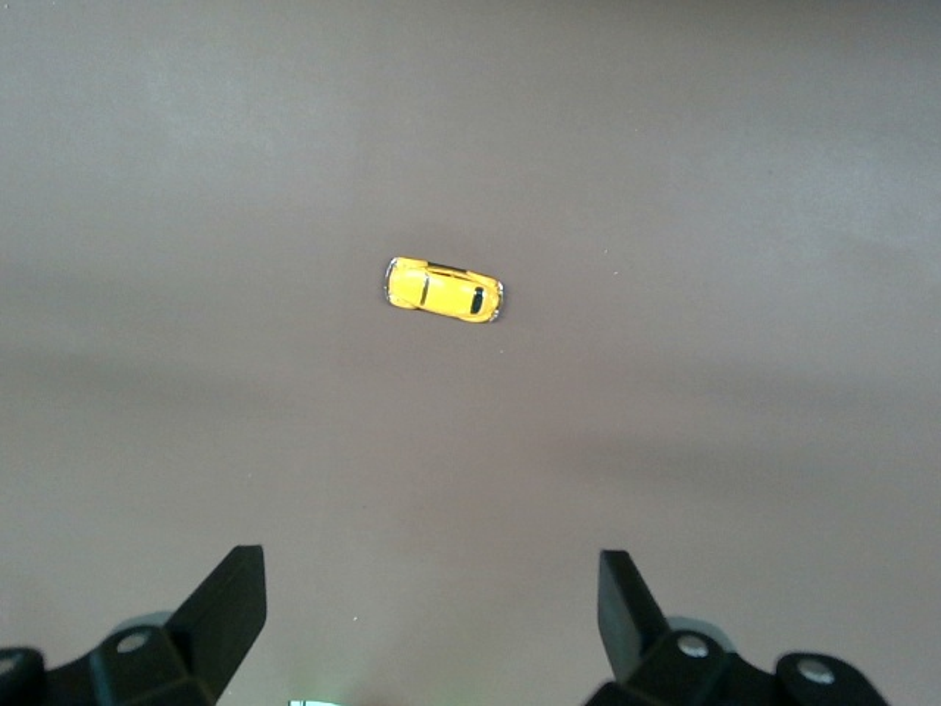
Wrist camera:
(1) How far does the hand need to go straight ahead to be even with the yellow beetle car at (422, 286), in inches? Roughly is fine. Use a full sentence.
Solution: Counting only the direction the gripper points, the yellow beetle car at (422, 286) is ahead of the jaw tips by 15 inches.
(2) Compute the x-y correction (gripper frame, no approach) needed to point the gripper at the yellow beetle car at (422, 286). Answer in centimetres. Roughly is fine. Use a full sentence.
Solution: In the gripper frame, pointing the fingers straight at the yellow beetle car at (422, 286) calls for a shift of 3 centimetres left and 8 centimetres up.
